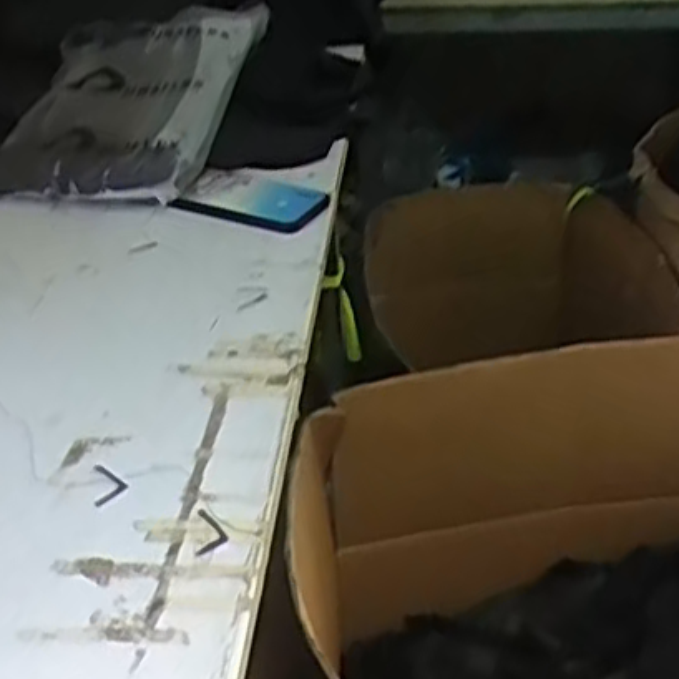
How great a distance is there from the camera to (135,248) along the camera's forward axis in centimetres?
86.6

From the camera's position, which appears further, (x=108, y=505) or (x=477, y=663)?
(x=477, y=663)

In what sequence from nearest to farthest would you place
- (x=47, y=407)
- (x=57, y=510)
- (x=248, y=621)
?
(x=248, y=621), (x=57, y=510), (x=47, y=407)

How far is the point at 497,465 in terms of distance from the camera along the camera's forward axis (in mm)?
1213

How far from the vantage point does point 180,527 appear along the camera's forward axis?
584 mm

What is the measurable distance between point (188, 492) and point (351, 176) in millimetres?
986

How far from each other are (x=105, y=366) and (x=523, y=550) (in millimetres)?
638

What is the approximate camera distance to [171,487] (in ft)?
2.004

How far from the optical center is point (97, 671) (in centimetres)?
49.9

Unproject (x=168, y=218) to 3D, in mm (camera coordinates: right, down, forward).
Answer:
(-167, -118, 913)

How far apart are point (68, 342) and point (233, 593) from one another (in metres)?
0.295

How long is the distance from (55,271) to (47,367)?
0.479 feet

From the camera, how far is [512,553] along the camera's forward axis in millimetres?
1155

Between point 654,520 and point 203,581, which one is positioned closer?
point 203,581

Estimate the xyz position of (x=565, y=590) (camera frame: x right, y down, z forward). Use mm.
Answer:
(271, 301, 1119)

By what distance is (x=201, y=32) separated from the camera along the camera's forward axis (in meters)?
1.049

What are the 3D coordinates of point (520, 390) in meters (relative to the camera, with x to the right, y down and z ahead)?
(0.209, 0.060, 1.083)

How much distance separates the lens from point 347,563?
1158mm

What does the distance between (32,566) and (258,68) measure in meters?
0.820

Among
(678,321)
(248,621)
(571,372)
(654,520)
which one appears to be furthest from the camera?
(678,321)

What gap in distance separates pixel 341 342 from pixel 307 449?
0.282 m

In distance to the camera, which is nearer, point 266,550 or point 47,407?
point 266,550

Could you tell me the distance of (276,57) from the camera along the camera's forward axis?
118.0cm
